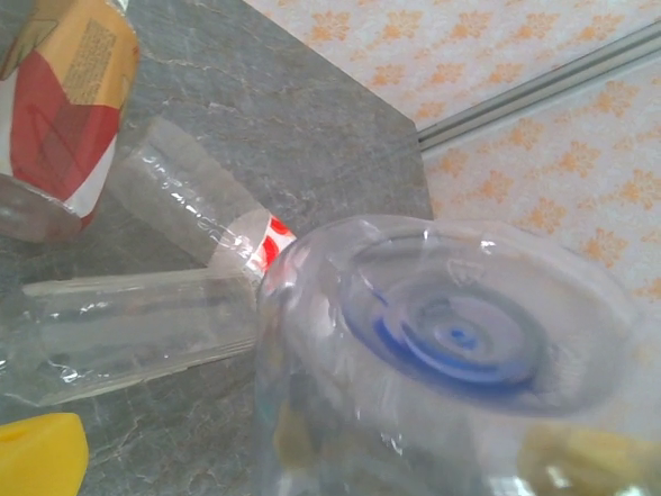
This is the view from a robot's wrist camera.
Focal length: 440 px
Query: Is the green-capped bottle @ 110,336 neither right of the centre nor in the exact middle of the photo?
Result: Yes
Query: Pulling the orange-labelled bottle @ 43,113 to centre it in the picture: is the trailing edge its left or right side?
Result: Left
